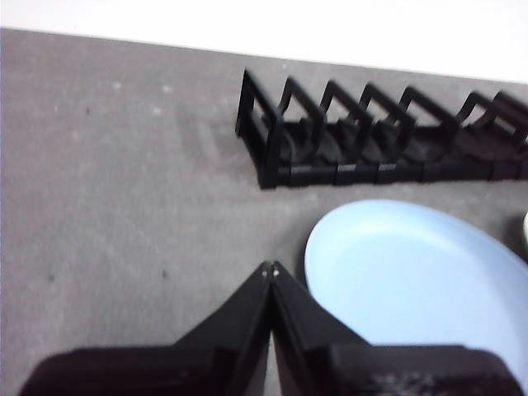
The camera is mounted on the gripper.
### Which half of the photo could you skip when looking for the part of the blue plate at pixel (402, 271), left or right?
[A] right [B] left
[B]

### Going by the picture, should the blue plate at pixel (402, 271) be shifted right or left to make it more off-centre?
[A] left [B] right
[B]

